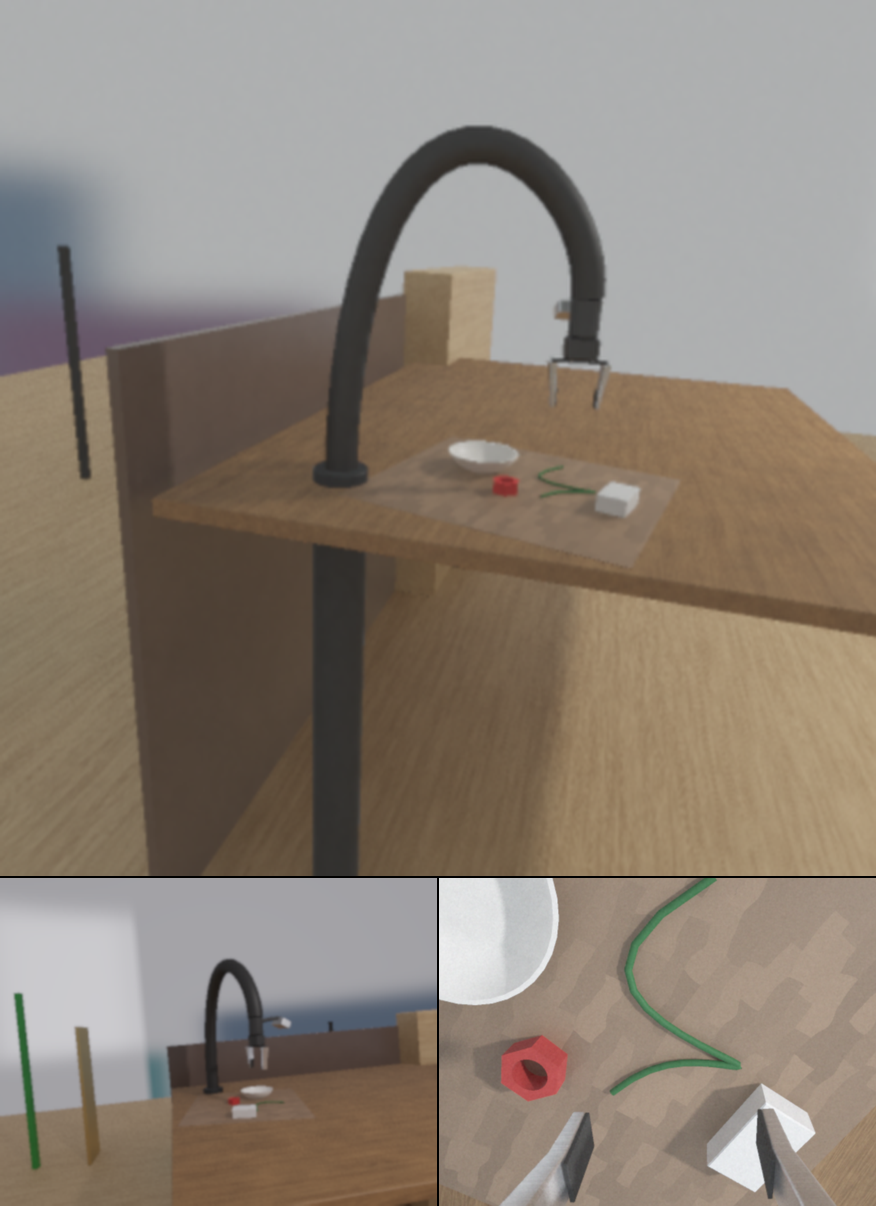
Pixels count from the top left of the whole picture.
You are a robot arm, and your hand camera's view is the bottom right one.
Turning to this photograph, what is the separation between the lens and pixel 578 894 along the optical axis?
0.255 meters

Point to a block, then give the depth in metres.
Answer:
(740,1137), 0.286 metres

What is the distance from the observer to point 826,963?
0.255m

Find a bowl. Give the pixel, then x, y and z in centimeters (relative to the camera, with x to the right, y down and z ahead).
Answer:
(462,926), at (-12.1, -7.2, 26.8)

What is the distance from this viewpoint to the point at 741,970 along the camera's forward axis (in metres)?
0.264

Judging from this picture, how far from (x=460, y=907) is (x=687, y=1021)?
158 millimetres

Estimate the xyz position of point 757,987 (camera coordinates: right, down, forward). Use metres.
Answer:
(0.067, -0.037, 0.267)

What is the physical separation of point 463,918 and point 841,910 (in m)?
0.234

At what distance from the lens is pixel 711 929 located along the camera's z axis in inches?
10.03

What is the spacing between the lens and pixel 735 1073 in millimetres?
296

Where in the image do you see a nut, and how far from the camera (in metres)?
[526, 1078], 0.305 metres

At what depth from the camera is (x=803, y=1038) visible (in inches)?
10.97

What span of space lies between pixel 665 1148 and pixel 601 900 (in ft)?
0.636

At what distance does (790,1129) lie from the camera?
0.279m

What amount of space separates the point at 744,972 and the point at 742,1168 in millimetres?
145

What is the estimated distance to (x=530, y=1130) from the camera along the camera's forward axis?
1.105 ft

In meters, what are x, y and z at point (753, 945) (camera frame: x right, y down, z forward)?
(0.062, -0.062, 0.256)
